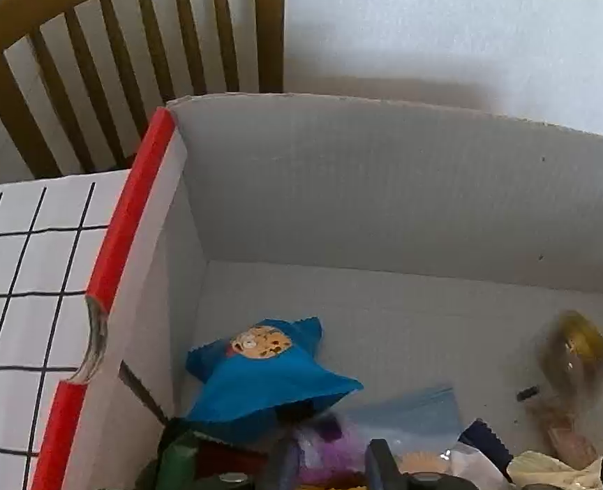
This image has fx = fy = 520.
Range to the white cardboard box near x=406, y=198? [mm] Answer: Roughly 235 mm.
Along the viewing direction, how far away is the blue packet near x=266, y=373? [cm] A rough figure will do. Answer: Roughly 19 cm.
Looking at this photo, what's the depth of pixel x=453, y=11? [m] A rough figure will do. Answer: Roughly 0.89 m.
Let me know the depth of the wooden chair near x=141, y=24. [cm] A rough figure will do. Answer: Roughly 70 cm.
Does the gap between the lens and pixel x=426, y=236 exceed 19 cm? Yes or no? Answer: Yes.
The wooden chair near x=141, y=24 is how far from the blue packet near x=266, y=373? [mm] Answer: Roughly 678 mm.
